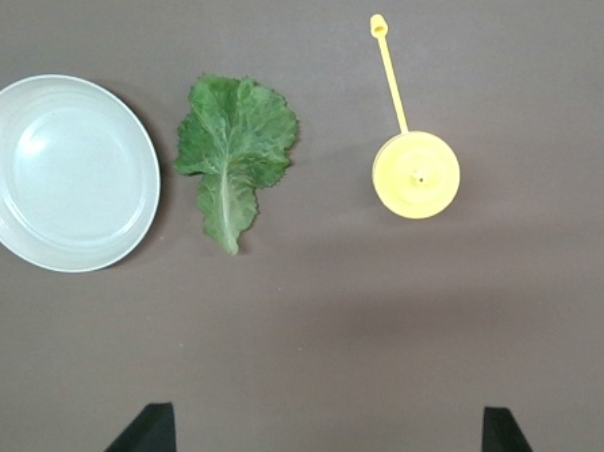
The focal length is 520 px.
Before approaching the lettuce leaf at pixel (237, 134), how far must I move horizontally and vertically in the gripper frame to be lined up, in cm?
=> Left by 11.5 cm; up by 11.3 cm.
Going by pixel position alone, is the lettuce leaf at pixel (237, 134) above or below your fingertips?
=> Above.
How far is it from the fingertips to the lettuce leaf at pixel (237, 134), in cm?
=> 40.4 cm.
